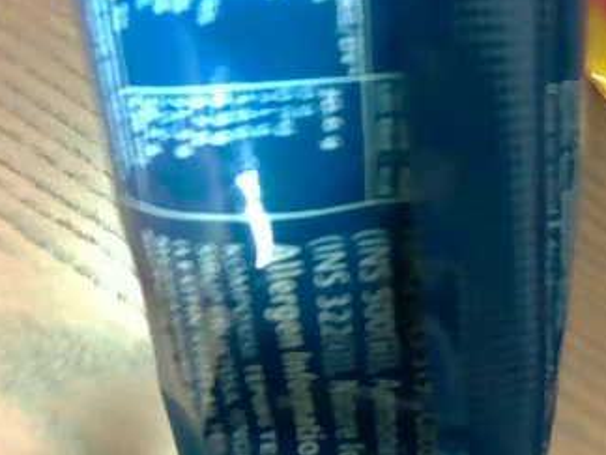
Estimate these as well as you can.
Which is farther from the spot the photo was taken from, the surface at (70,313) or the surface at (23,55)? The surface at (70,313)
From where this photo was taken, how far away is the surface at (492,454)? 6.0cm
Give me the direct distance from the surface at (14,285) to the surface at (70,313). 1.7cm
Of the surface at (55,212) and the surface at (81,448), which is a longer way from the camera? The surface at (81,448)
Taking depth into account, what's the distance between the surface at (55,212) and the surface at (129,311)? 3.4cm
